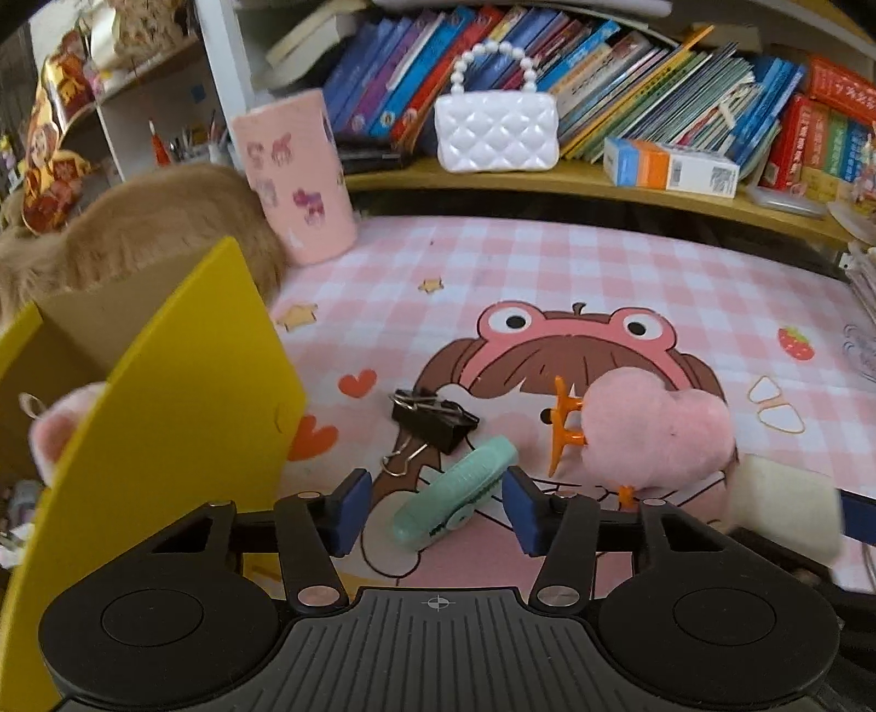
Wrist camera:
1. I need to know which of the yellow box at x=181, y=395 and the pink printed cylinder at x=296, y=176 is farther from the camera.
pink printed cylinder
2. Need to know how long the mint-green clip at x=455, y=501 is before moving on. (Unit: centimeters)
7
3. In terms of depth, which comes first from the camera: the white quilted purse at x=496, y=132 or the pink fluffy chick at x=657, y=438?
pink fluffy chick
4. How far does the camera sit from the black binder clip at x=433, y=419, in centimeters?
21
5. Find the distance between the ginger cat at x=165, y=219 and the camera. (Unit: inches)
12
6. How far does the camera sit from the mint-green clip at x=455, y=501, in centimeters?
17
